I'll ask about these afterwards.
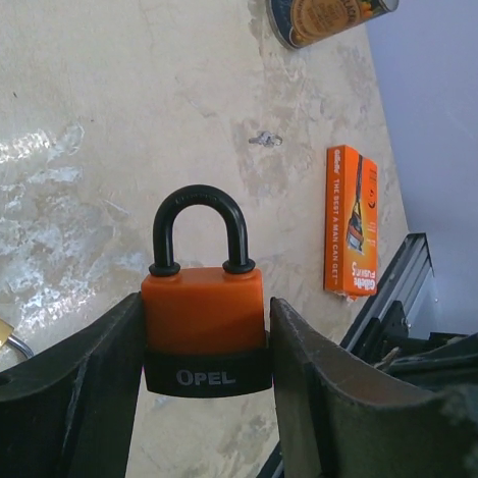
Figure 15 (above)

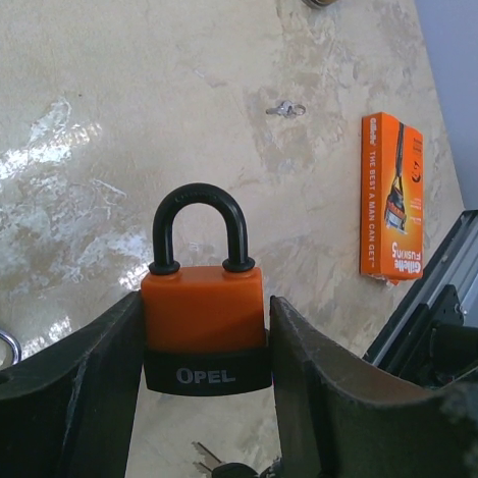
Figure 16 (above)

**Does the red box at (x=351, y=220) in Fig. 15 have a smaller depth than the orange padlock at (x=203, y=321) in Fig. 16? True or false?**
False.

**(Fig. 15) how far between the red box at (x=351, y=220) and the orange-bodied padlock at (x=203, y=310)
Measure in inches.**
15.2

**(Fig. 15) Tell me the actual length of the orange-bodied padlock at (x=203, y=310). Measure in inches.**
2.8

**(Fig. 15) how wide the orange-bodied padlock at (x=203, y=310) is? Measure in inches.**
1.6

